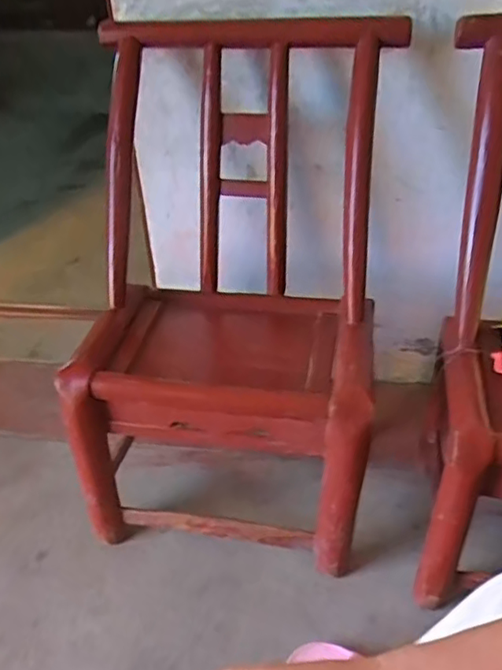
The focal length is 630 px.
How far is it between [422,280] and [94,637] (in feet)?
2.558

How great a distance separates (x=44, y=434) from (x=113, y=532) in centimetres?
27.7

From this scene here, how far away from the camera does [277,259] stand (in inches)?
34.76

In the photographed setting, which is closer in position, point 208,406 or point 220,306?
point 208,406

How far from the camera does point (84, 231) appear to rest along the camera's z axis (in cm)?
162.4

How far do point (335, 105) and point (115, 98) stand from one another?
291mm

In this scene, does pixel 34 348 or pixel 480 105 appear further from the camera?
pixel 34 348

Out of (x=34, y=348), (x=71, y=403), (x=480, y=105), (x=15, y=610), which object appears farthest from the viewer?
(x=34, y=348)

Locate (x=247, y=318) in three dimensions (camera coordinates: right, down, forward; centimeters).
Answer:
(-0.5, -2.3, 91.6)

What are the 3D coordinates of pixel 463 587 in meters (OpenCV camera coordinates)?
(0.274, 0.325, 0.802)

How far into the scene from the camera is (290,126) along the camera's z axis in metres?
0.907

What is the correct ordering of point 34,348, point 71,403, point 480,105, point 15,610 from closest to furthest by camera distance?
point 480,105 → point 71,403 → point 15,610 → point 34,348

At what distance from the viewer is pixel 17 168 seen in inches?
82.07

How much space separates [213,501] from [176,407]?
10.48 inches

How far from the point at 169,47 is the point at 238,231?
11.93 inches

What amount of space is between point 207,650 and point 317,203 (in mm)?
663

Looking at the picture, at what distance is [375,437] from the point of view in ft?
3.491

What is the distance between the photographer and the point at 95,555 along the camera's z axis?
0.898 m

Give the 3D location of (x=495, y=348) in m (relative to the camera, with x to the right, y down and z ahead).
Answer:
(0.305, 0.017, 0.796)

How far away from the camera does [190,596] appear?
0.855m

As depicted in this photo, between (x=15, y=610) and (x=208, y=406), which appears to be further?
(x=15, y=610)

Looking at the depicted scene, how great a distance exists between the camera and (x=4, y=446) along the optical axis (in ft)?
3.551

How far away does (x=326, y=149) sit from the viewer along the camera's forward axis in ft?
3.022
